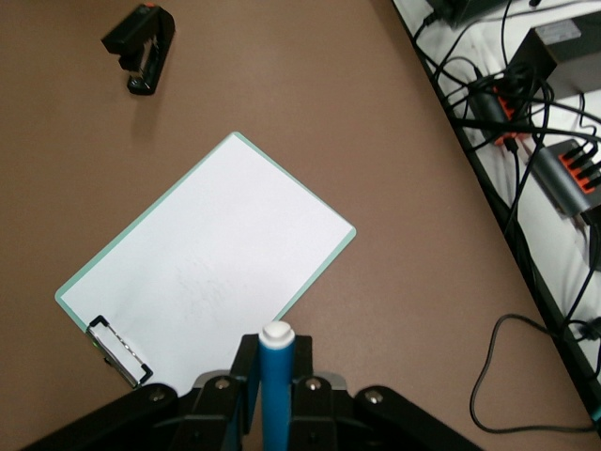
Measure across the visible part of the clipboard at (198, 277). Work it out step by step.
Real size: about 30.7 cm
Edges: (108, 359), (302, 184)
Size in the image = sqrt((302 - 108)^2 + (359 - 184)^2) = 261 px
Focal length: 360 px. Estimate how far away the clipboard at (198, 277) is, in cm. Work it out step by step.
Distance from the camera = focal length * real size / size in the image = 360 * 30.7 / 261 = 42.3 cm
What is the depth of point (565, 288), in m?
0.44
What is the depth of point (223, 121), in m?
0.51
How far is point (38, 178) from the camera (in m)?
0.49
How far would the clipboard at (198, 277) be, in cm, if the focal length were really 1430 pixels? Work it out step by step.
Distance from the camera = focal length * real size / size in the image = 1430 * 30.7 / 261 = 168.2 cm
